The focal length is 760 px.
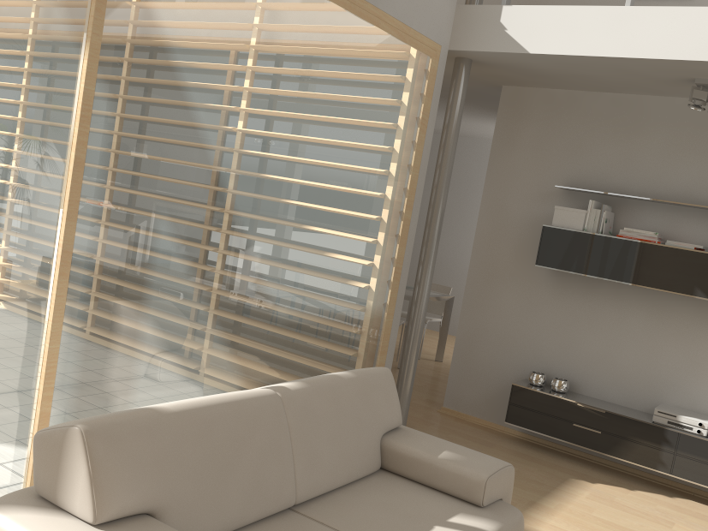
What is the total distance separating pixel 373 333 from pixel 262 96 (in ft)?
6.31

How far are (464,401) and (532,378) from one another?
718mm

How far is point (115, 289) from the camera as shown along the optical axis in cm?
315

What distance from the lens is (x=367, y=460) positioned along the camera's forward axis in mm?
3278

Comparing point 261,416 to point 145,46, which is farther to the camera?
point 145,46

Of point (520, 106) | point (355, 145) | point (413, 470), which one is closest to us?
point (413, 470)

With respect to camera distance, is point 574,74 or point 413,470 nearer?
point 413,470

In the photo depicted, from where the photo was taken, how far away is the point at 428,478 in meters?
3.29

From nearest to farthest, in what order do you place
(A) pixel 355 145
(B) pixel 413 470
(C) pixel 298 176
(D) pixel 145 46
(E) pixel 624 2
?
(D) pixel 145 46
(B) pixel 413 470
(C) pixel 298 176
(A) pixel 355 145
(E) pixel 624 2

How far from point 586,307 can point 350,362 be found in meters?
1.98

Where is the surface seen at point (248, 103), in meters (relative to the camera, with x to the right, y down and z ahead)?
(-0.50, -0.77, 3.61)

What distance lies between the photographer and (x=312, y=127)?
4.05m

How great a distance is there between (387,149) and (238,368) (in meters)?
1.69

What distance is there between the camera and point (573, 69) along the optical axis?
5.06 meters

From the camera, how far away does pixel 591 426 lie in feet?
17.5

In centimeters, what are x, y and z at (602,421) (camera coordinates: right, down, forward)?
(174, 109, 530)

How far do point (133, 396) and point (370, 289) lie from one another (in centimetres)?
190

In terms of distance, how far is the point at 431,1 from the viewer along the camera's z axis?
4.81m

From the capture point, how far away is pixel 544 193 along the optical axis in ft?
19.2

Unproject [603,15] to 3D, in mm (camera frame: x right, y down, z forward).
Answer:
(1496, -1499, 4559)

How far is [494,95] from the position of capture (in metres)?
6.61

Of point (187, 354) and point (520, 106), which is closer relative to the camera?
point (187, 354)

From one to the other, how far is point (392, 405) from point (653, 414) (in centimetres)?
251
